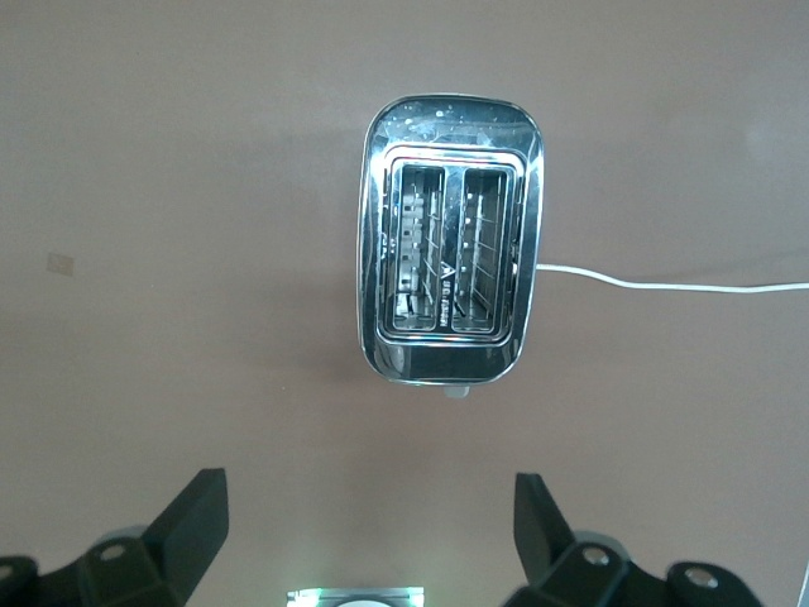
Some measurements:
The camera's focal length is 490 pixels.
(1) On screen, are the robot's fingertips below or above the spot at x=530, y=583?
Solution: Above.
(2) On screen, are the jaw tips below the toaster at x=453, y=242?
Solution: Yes.
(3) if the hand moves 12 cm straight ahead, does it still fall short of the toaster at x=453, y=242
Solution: Yes.
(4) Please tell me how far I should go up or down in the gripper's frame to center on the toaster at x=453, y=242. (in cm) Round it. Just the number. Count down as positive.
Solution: -8
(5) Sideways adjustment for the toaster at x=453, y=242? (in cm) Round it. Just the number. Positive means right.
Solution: 5
